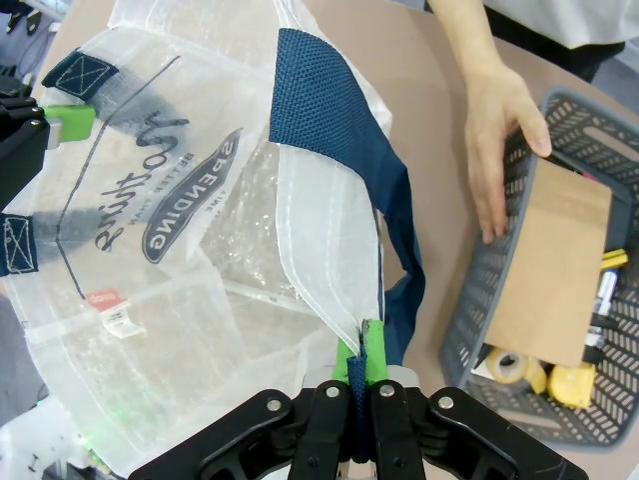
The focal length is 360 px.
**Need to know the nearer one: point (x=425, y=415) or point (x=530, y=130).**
Point (x=425, y=415)

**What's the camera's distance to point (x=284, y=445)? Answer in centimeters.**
8.8 cm

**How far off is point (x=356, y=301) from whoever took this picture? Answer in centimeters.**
12.4 cm

